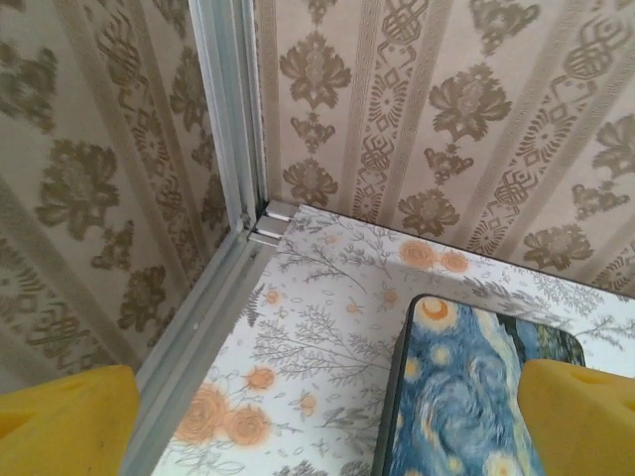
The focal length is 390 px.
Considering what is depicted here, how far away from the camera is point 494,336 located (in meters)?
0.284

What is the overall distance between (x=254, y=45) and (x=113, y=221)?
0.200 metres

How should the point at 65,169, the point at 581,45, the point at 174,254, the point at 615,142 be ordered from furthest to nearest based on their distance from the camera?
the point at 174,254, the point at 615,142, the point at 581,45, the point at 65,169

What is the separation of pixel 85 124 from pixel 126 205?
7.5 centimetres

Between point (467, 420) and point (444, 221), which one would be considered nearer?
point (467, 420)

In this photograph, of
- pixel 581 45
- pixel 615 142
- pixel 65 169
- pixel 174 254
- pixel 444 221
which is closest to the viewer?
pixel 65 169

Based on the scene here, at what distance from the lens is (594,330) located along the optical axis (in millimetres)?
378

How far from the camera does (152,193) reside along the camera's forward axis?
1.067ft

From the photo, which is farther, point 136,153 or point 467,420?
point 136,153

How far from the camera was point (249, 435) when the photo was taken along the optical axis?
0.994ft

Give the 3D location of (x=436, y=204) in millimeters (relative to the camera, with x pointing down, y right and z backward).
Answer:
(-37, 127, -425)

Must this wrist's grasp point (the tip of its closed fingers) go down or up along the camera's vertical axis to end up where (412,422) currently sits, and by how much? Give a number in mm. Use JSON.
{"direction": "down", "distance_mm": 82}

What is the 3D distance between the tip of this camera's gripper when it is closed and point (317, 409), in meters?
0.249

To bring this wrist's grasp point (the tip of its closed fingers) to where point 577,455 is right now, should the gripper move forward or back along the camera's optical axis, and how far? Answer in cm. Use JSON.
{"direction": "back", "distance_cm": 2.0}

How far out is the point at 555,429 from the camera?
8.0 centimetres

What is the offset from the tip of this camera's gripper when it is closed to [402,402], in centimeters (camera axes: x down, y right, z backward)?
(7.3, 5.1, -15.8)

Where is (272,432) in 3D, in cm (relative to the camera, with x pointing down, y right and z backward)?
(15.4, -3.9, -30.5)

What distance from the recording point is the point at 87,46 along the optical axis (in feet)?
0.742

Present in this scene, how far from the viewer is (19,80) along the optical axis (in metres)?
0.194

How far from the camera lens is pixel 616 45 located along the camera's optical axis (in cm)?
27.0

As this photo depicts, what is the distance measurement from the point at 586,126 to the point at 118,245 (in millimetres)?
391

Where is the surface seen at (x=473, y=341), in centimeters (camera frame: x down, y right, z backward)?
(7.5, 11.2, -28.1)

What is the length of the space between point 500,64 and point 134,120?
0.931ft

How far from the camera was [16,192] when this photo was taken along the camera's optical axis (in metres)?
0.209

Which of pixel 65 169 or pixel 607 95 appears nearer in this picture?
pixel 65 169

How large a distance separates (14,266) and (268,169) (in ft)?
0.938

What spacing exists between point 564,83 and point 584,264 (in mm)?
216
